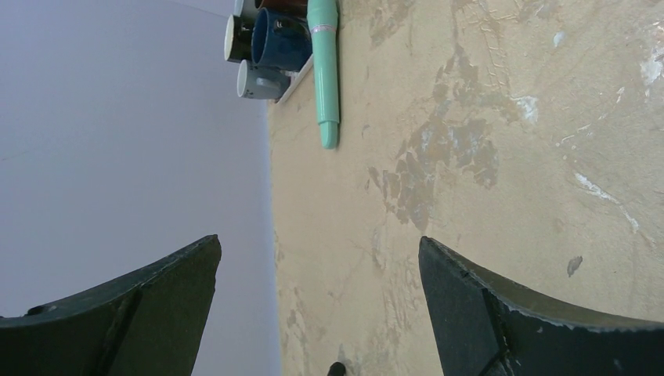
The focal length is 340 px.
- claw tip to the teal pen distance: 42.5 centimeters.
